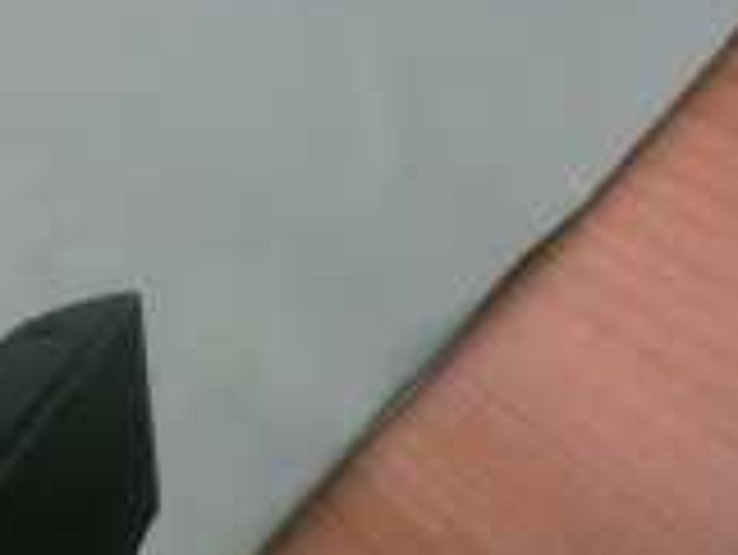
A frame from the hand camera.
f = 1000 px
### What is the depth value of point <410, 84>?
18.4 cm

